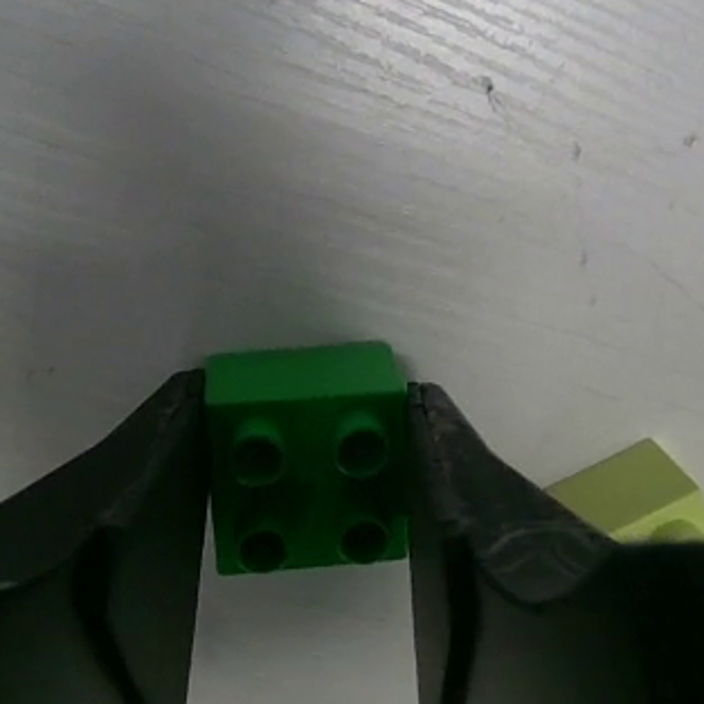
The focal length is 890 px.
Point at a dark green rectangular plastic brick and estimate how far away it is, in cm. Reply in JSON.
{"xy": [302, 421], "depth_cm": 13.6}
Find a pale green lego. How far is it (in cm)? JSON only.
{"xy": [637, 495], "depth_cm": 15.7}
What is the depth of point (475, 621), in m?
0.074
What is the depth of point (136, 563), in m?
0.092
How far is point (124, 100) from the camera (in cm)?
13.5
